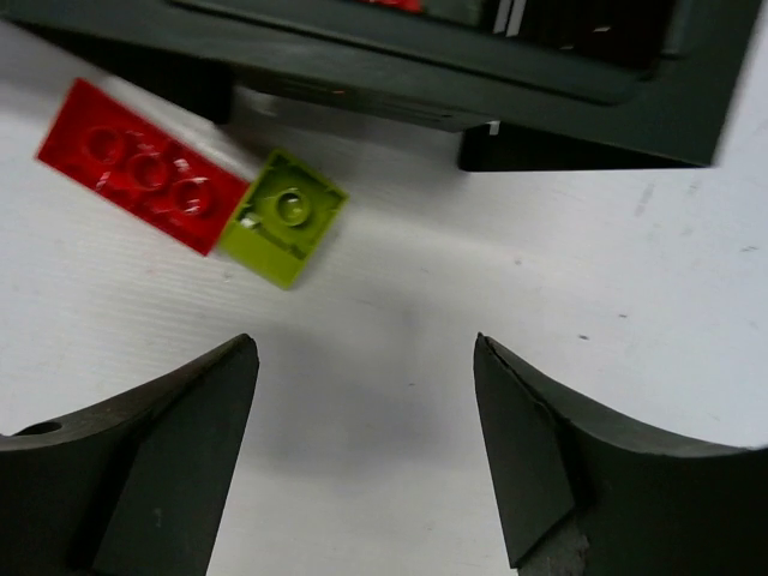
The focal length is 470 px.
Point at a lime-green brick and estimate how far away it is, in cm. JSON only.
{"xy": [279, 225], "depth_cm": 17.5}
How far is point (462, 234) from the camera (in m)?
0.206
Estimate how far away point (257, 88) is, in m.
0.169
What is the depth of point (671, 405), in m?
0.243
